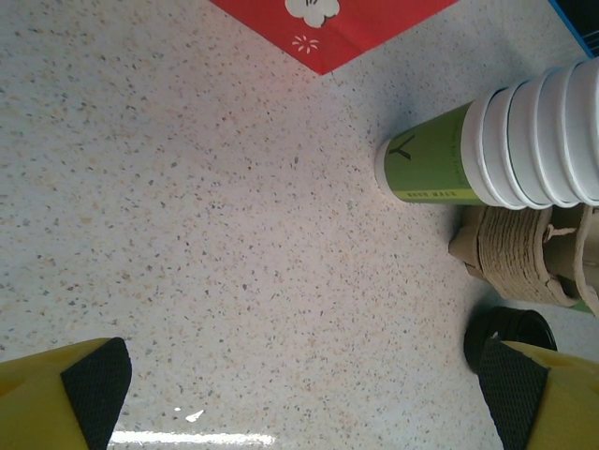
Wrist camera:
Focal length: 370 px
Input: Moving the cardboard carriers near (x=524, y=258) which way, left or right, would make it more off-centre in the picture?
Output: right
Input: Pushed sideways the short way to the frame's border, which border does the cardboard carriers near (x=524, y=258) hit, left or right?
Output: right
